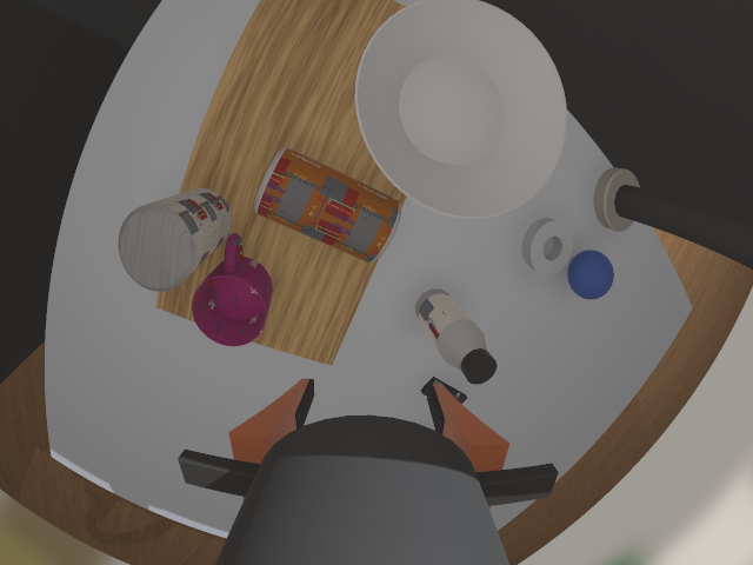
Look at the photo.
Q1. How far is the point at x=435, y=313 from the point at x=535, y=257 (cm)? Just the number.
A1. 15.2

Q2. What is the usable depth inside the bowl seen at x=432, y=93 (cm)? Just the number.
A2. 5.1

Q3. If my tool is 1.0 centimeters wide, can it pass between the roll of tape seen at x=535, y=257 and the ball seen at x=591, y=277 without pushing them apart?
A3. no

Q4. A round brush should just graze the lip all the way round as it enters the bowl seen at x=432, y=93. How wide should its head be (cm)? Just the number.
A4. 21.4

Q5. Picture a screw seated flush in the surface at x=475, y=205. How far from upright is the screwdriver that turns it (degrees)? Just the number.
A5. 50

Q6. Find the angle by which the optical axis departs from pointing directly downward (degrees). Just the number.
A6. 23

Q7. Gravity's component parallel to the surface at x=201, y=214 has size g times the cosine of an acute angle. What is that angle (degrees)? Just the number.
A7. 0

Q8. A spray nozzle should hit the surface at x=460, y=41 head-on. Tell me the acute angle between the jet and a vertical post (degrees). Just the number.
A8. 45

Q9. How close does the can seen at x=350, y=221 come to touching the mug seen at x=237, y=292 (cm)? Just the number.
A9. 2.8

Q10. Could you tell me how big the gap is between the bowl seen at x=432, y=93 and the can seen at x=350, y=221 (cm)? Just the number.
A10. 1.4

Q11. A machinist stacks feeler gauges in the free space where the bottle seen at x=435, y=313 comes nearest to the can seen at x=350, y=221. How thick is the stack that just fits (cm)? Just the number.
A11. 8.6

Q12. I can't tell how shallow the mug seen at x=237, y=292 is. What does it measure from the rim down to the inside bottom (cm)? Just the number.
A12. 5.4

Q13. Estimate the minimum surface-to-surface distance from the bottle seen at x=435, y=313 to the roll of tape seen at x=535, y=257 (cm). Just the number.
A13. 10.9

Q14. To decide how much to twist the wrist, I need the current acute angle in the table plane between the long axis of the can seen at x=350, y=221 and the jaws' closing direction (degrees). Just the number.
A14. 25

